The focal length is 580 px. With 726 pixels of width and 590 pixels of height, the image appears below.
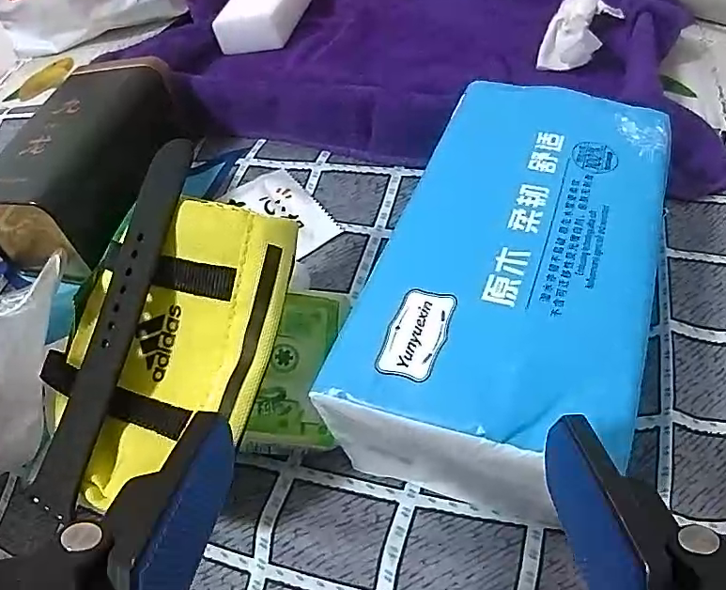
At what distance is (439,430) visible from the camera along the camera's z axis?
0.142 meters

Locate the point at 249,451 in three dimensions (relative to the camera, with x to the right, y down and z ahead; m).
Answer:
(-0.042, 0.057, 0.203)

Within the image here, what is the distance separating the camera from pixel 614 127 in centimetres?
19.4

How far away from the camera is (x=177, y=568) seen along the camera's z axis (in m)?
0.081

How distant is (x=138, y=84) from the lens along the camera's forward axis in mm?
285

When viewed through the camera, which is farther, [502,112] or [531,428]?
[502,112]

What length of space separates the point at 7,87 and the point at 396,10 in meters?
0.407

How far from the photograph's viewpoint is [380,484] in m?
0.191

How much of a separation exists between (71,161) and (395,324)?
189 millimetres

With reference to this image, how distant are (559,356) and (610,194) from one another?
0.210 ft

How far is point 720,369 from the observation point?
18.9 cm

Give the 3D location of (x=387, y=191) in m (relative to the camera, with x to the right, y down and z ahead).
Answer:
(0.012, -0.051, 0.279)

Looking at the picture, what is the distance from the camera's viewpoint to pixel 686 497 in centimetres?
16.0

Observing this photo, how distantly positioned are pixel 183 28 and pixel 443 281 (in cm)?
32.2

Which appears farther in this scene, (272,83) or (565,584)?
(272,83)

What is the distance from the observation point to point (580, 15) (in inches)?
12.56

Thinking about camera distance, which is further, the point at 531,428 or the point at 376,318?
the point at 376,318

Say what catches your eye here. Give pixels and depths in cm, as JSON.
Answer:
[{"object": "purple towel", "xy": [425, 48], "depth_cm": 35.1}, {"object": "crumpled tissue", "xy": [576, 30], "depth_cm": 31.3}, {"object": "blue tissue pack", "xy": [509, 274], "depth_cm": 16.2}, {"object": "black strap", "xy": [123, 312], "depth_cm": 17.7}, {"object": "white sponge", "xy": [263, 9], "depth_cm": 36.2}, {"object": "pouch", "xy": [6, 376], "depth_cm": 23.0}]
